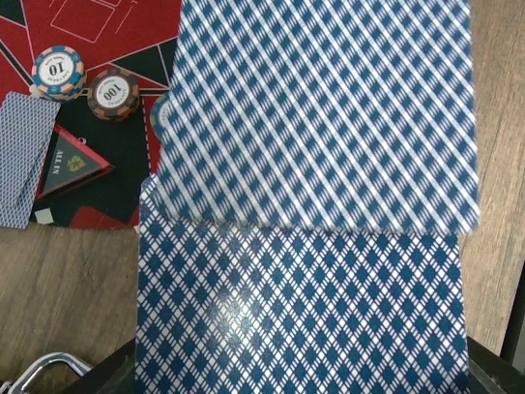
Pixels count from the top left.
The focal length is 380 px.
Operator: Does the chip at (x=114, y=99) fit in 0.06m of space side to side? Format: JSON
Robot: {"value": true}
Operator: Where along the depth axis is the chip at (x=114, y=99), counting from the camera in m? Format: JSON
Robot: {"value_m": 0.285}
